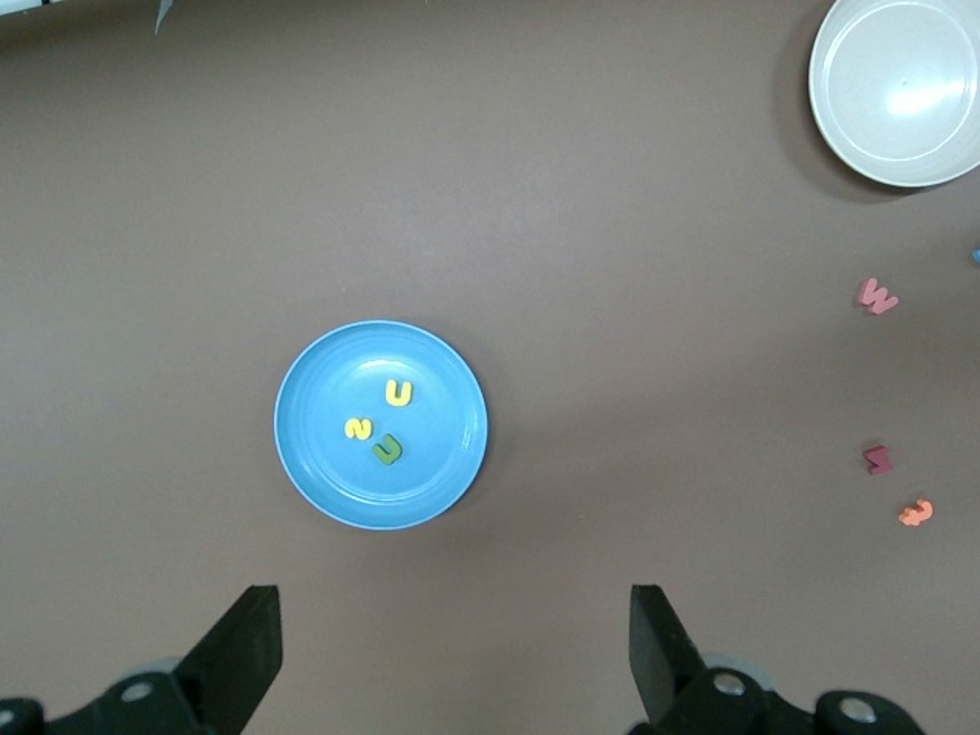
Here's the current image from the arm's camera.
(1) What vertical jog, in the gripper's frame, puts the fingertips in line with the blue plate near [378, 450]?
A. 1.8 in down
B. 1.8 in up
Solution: A
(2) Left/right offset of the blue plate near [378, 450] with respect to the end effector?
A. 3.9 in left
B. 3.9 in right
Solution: A
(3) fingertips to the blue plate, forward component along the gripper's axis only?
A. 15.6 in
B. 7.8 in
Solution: A
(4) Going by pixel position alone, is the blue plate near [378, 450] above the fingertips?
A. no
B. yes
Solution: B
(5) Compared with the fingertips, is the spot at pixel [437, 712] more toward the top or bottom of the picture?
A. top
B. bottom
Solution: B
